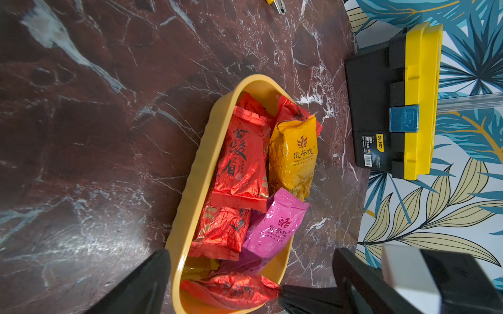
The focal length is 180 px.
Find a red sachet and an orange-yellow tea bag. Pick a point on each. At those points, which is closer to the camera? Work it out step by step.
Red sachet: at (241, 188), depth ≈ 16.0 cm
Orange-yellow tea bag: at (294, 142), depth ≈ 18.3 cm
Compare the depths: 16.0 < 18.3
Closer to the camera: red sachet
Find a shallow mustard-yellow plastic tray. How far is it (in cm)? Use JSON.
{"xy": [259, 85], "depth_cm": 20.3}
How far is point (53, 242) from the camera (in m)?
0.14
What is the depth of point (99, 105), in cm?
15.3
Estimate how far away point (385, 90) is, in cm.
44.6
